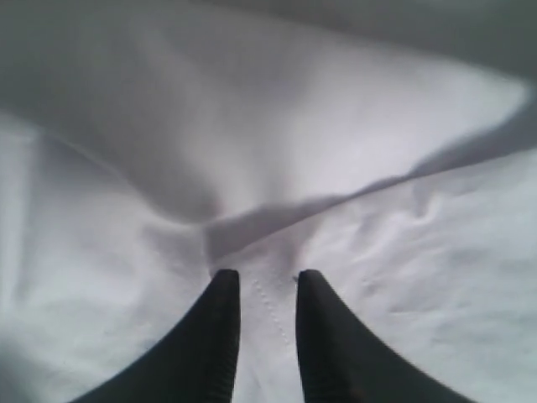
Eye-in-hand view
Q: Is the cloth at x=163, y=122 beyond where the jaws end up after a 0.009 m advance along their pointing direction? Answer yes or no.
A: Yes
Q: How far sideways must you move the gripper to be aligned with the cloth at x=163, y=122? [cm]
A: 3.0 cm to the left, roughly.
